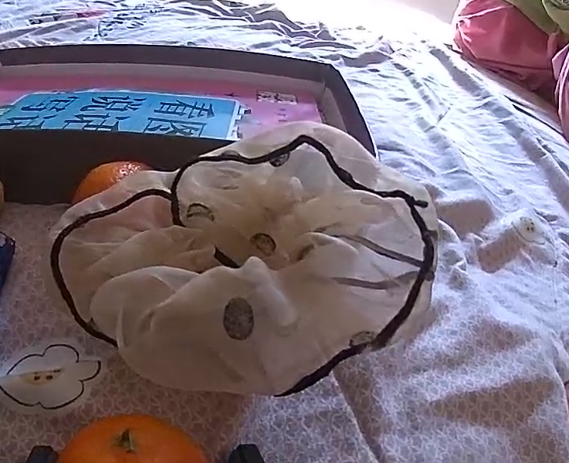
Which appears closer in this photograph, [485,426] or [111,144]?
[485,426]

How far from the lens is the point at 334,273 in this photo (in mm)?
116

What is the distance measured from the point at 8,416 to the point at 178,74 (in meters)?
0.334

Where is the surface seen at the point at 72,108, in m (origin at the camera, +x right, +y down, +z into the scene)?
(-0.138, -0.090, 0.296)

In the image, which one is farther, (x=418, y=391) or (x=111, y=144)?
(x=111, y=144)

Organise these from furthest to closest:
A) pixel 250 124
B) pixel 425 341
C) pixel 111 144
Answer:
1. pixel 250 124
2. pixel 111 144
3. pixel 425 341

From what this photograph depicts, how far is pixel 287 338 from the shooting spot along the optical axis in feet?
0.339

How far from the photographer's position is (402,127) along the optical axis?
0.373 m

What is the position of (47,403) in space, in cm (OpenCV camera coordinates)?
(-6.4, 4.7, 11.2)

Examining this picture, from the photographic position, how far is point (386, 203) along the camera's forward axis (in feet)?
0.401

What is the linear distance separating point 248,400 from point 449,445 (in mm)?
63

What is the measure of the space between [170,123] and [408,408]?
22.2 cm

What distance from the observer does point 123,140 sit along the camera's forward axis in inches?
7.21

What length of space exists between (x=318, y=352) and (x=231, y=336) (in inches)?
0.80

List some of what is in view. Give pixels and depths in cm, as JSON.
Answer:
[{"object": "shallow dark box", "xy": [28, 166], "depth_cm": 18.7}, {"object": "white gauzy scrunchie", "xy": [252, 275], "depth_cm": 10.8}]

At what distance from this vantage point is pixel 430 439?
0.417ft

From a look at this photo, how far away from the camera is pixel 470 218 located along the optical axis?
0.264 meters

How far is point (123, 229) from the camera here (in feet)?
0.442
